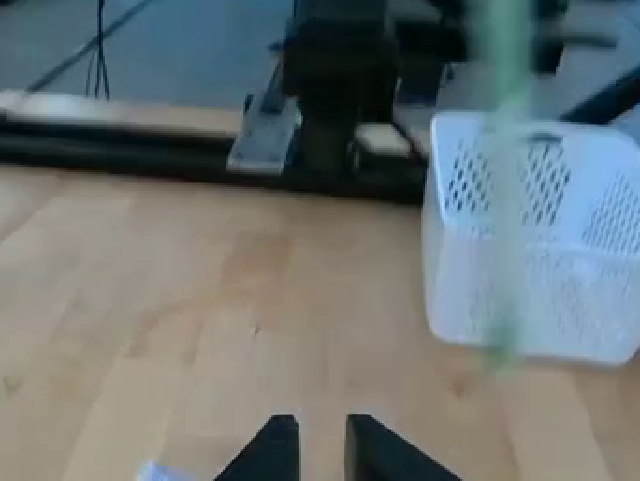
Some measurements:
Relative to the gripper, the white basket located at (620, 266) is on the right.
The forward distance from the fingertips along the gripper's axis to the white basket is 22.1 cm.
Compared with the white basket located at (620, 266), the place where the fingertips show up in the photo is lower.
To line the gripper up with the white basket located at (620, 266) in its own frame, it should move 18.3 cm right and 2.3 cm down.
